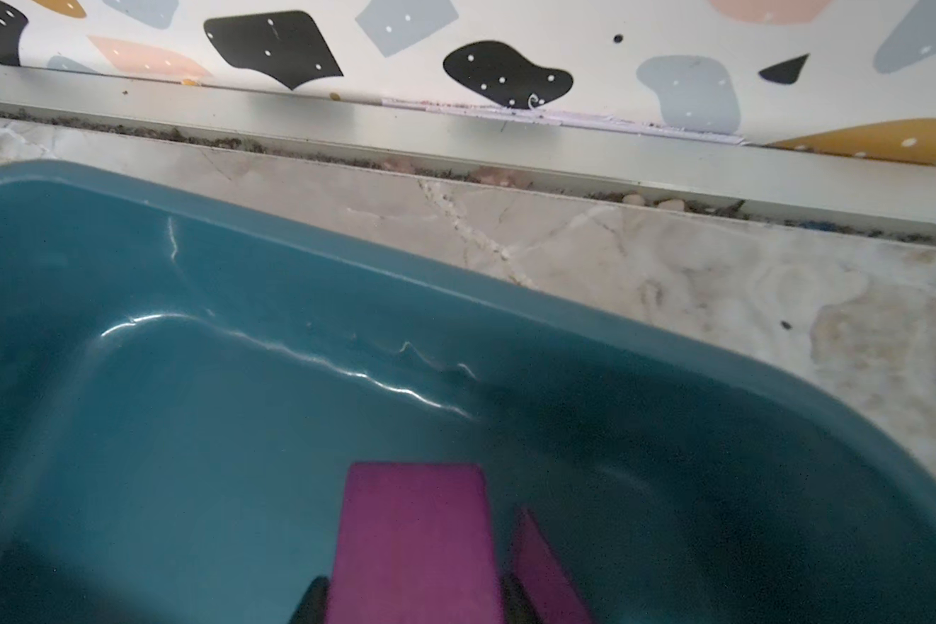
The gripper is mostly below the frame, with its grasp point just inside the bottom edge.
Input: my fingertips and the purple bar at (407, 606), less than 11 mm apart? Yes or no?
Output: No.
